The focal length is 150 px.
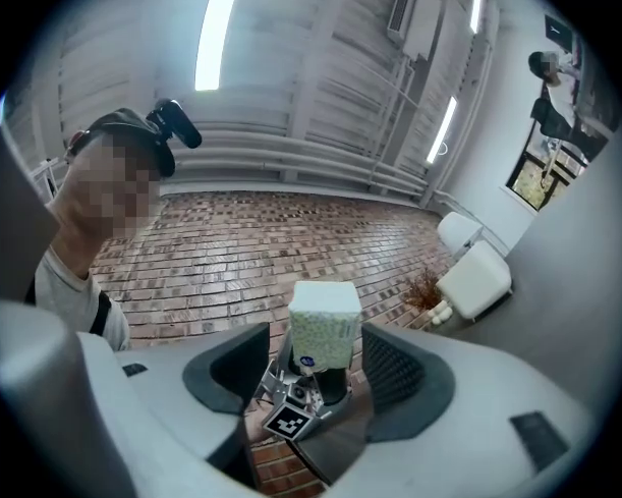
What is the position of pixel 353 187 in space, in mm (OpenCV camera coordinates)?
(680, -975, 2311)

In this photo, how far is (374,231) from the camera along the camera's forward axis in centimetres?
129.4

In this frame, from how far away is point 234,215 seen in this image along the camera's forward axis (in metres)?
0.976

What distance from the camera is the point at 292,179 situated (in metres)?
1.659

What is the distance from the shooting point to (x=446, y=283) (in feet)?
0.799

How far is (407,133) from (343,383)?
2.768 m

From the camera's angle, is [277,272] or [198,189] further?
[198,189]

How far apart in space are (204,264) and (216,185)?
3.251 ft

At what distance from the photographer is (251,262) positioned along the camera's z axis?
72.4 centimetres

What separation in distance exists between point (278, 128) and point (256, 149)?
512 mm

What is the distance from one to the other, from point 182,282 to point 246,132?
129.8 cm

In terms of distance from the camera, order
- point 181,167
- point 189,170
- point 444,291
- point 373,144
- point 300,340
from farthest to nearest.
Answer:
point 373,144, point 189,170, point 181,167, point 444,291, point 300,340

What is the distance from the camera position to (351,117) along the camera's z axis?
159.9cm

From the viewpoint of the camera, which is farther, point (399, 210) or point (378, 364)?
point (399, 210)

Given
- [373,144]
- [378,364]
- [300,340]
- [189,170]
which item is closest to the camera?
[378,364]

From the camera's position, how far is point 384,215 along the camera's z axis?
1694 millimetres

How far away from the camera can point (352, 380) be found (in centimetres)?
42.9

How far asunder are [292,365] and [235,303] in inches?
17.51

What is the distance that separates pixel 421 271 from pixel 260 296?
1160 millimetres

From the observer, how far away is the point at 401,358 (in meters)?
0.054

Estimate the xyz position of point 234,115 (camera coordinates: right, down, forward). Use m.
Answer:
(-0.777, -1.362, 1.183)

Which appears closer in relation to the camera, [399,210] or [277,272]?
[277,272]

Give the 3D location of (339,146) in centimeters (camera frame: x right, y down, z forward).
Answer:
(38.1, -138.2, 182.8)
